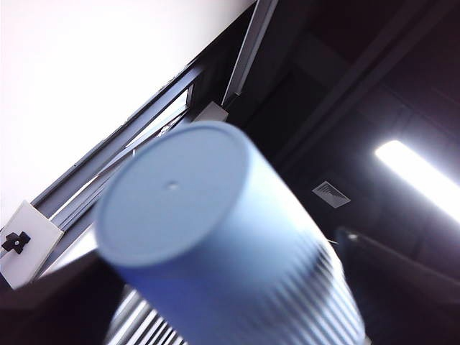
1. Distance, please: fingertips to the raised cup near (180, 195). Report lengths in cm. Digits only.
5.1
